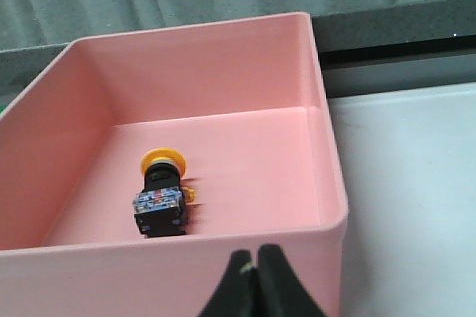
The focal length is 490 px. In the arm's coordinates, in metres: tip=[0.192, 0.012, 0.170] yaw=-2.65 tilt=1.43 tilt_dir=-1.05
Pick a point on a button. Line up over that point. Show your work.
Button: at (161, 192)
Going straight down, the gripper lands: below the picture
Gap right in the picture: about -0.092 m
Gap up in the picture: about 0.215 m
Picture right, in the arm's axes = (cos(yaw), sin(yaw)) = (cos(-2.65), sin(-2.65)) = (-0.882, -0.472)
Picture up, in the arm's axes = (-sin(yaw), cos(yaw)) = (0.472, -0.882)
Move = gap right * picture right + gap up * picture up = -0.092 * (-0.882, -0.472) + 0.215 * (0.472, -0.882) = (0.183, -0.146) m
Goal = tip + move = (0.192, 0.012) + (0.183, -0.146) = (0.375, -0.134) m
Distance to move = sqrt(0.183^2 + (-0.146)^2) = 0.234 m
Lined up before the move (within 0.02 m)? 0.234 >= 0.02, so no
